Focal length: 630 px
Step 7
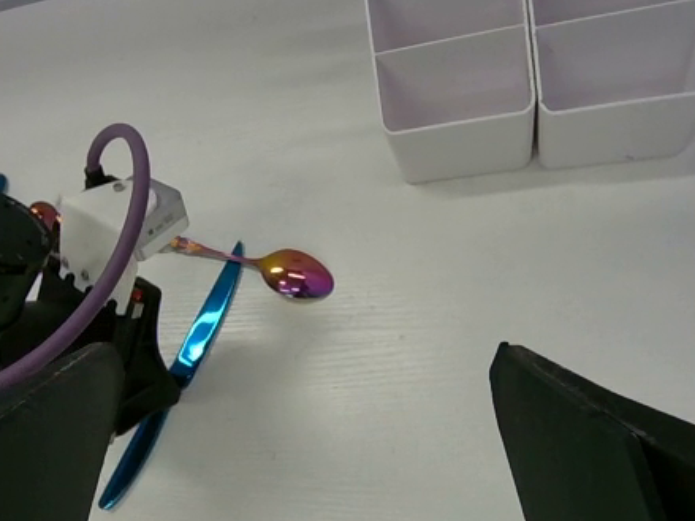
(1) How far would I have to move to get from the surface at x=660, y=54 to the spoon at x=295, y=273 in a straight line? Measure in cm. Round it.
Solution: About 27 cm
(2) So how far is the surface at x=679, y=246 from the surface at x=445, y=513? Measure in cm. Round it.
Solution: About 22 cm
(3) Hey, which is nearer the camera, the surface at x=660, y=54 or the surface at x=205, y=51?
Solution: The surface at x=660, y=54
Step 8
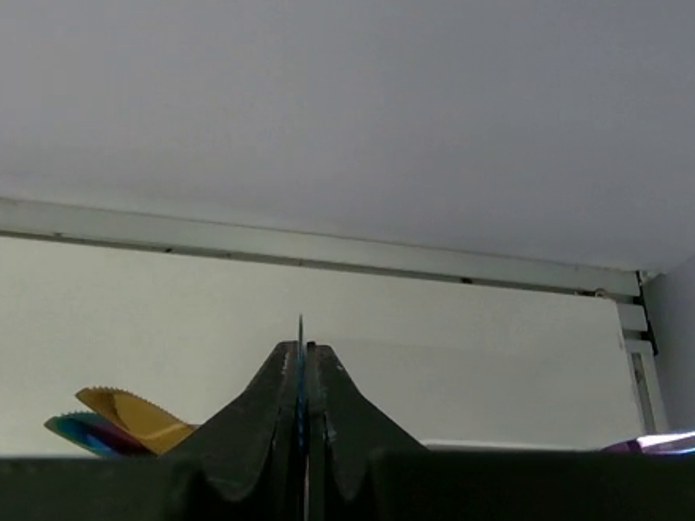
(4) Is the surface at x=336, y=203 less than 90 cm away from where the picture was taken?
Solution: Yes
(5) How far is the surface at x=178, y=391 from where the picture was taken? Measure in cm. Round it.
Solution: About 37 cm
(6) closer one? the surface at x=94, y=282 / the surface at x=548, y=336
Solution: The surface at x=94, y=282
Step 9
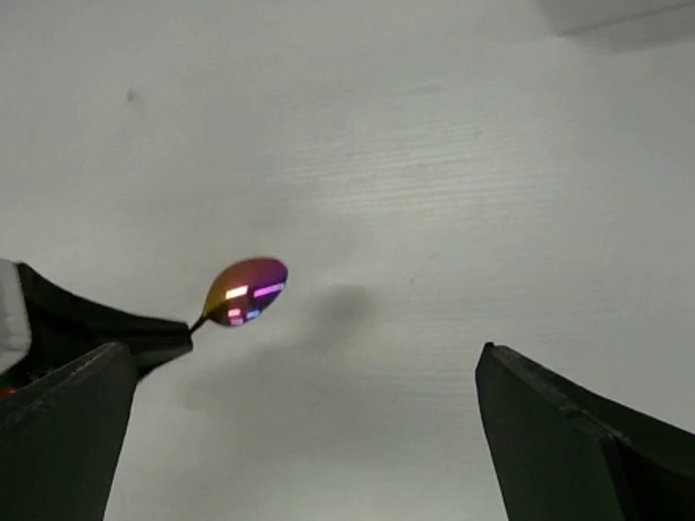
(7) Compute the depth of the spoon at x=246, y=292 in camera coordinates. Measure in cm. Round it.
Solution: About 33 cm
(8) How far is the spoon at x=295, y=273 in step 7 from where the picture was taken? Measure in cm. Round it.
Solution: About 44 cm
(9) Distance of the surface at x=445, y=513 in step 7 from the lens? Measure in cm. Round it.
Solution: About 37 cm
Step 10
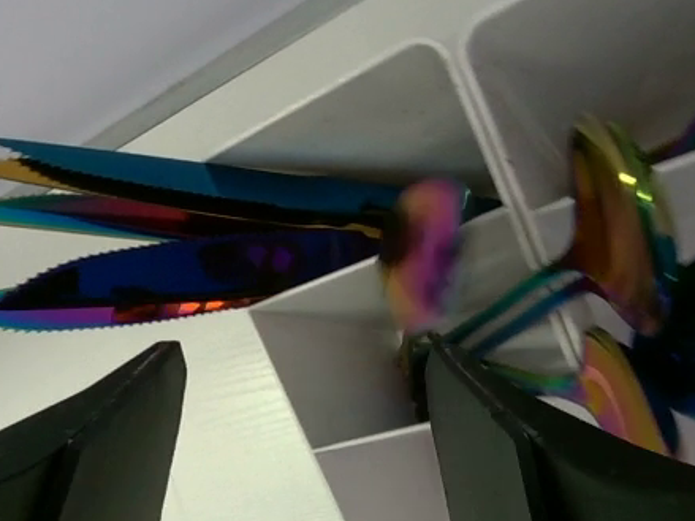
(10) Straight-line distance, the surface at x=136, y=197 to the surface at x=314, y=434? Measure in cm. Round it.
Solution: About 10 cm
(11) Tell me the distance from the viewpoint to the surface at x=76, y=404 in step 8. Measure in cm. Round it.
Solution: About 35 cm
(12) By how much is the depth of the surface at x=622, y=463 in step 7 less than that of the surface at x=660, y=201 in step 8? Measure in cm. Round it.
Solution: 34 cm
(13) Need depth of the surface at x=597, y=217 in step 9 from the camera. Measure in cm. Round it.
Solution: About 32 cm
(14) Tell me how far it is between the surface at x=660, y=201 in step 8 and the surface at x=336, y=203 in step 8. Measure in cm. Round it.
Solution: About 21 cm
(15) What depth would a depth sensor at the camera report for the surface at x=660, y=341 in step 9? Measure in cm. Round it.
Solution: About 30 cm
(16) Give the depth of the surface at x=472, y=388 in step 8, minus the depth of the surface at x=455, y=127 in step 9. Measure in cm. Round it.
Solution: 7 cm
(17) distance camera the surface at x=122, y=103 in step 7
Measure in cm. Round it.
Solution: About 57 cm
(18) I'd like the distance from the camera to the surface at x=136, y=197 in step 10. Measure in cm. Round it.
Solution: About 19 cm
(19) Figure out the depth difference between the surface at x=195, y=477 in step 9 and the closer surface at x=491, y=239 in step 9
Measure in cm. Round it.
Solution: About 9 cm
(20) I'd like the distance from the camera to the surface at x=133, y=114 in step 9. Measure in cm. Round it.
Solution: About 47 cm
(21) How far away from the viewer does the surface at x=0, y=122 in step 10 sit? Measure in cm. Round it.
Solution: About 44 cm
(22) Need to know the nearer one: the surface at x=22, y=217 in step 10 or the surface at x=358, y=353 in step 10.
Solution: The surface at x=22, y=217 in step 10
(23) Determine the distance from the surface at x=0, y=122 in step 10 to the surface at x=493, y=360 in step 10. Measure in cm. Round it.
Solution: About 41 cm
